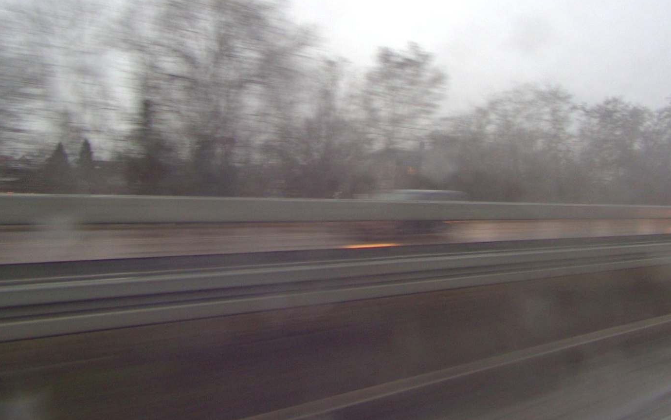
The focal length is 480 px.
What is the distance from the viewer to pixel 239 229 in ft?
12.6

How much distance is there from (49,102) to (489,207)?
63.8 feet

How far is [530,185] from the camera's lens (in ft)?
115

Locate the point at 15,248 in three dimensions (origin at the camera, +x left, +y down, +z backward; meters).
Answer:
(2.03, 0.24, -2.88)

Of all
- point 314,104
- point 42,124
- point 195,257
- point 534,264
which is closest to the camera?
point 195,257

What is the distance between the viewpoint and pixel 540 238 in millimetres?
7292

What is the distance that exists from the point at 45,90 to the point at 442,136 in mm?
21143

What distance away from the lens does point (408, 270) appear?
4531mm

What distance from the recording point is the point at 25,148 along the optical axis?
18909 millimetres

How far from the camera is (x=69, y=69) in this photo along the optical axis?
63.2 ft

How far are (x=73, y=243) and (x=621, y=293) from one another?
23.5 ft

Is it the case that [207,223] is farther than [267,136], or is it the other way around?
[267,136]

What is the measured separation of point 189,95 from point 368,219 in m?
17.0

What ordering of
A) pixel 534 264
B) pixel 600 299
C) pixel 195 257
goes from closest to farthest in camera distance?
1. pixel 195 257
2. pixel 534 264
3. pixel 600 299

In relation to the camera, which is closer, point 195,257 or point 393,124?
point 195,257

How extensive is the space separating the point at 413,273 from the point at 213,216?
6.64 feet

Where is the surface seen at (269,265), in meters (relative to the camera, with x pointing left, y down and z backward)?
(0.58, 0.46, -4.13)

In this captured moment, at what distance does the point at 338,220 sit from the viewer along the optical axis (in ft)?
14.2

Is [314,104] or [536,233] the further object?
[314,104]

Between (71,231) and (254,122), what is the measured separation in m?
23.0

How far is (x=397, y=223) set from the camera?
15.5 ft

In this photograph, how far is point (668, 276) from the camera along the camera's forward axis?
30.0 feet

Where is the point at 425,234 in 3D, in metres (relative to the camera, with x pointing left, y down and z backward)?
(-0.96, 0.25, -5.32)
